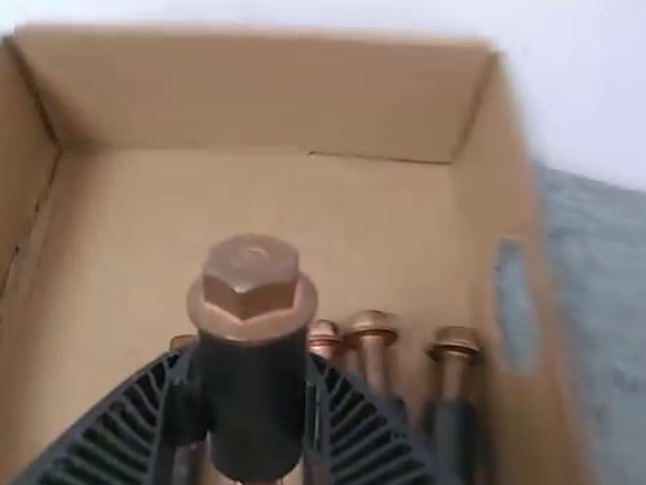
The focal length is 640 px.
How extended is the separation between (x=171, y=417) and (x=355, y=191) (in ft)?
0.640

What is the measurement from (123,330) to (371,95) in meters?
0.139

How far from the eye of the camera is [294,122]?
282mm

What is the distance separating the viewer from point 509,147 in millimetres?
235

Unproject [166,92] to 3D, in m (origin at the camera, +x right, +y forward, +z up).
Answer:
(-0.067, 0.271, 0.064)

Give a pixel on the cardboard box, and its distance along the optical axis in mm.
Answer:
(249, 96), 271 mm

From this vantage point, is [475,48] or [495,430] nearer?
[495,430]

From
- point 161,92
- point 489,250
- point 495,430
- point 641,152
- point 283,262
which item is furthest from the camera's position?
point 641,152

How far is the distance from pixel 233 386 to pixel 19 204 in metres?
0.179

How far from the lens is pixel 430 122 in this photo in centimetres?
28.0

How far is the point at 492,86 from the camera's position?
259mm

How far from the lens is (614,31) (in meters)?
0.254

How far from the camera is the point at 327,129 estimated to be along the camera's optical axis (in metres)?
0.285

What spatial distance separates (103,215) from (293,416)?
0.615 feet

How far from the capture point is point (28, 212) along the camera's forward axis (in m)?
0.258

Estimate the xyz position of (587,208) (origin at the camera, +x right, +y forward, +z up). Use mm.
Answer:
(123, 306, 16)

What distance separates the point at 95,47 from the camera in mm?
253

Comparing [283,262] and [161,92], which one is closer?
[283,262]
